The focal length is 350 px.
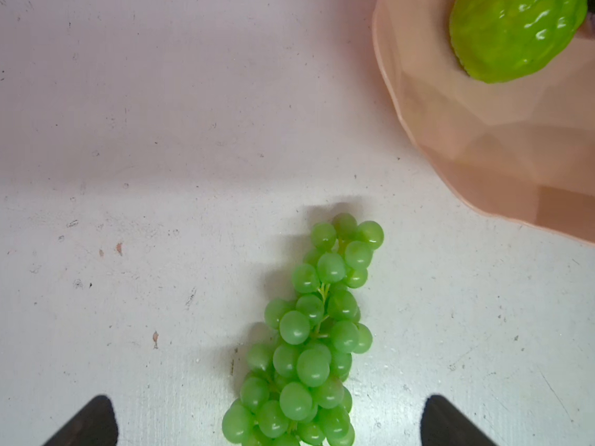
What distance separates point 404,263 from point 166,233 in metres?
0.17

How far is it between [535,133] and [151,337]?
314 millimetres

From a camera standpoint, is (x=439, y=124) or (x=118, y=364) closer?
(x=118, y=364)

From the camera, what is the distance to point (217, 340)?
244 mm

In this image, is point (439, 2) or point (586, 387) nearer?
point (439, 2)

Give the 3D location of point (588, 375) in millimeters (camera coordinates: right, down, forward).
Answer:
(224, 111, 296)

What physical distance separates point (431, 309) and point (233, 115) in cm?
19.8

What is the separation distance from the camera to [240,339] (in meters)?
0.25

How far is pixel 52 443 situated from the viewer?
2.80 inches

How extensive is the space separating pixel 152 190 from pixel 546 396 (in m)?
0.33

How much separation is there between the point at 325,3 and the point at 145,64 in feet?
0.46

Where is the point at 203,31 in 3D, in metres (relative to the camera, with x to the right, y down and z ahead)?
(-0.069, -0.129, 0.246)

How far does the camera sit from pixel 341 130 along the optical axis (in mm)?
263

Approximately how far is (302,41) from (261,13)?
0.04m

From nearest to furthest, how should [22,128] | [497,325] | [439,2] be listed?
[22,128] → [439,2] → [497,325]

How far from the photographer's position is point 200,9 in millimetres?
246

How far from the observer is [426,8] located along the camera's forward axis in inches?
10.04

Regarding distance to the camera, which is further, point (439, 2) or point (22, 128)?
point (439, 2)

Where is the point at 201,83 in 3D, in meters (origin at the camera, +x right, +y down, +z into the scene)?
(-0.070, -0.094, 0.245)

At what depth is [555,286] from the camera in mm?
293

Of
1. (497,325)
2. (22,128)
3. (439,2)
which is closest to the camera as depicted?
(22,128)

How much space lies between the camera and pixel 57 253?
225 millimetres

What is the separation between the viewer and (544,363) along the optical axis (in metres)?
0.29
